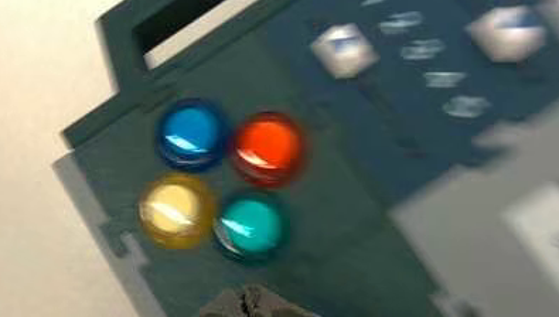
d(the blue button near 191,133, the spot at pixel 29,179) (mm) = 154
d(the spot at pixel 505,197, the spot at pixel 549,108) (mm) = 40
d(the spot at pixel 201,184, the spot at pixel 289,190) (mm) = 37
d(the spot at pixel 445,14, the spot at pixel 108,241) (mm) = 170
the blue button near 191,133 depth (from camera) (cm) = 25.0
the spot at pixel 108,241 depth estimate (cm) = 25.0
